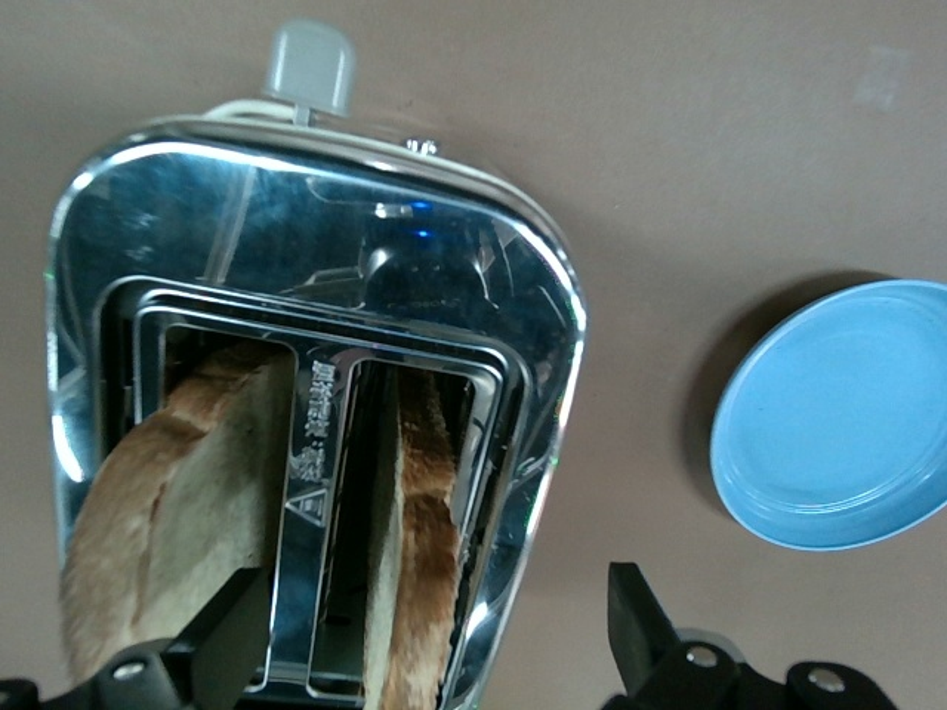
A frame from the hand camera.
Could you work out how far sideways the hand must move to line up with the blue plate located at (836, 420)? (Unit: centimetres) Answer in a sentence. Taken left-right from the claw, the blue plate located at (836, 420) is located 25.4 centimeters to the right.
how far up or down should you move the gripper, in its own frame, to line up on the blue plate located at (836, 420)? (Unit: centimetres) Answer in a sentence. Viewed through the wrist-mounted camera, the blue plate located at (836, 420) is displaced vertically from the gripper's boresight by 0.2 centimeters up.
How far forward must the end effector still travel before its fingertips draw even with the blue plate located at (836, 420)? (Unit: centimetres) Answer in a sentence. The forward distance from the fingertips along the gripper's axis to the blue plate located at (836, 420) is 22.5 centimeters.
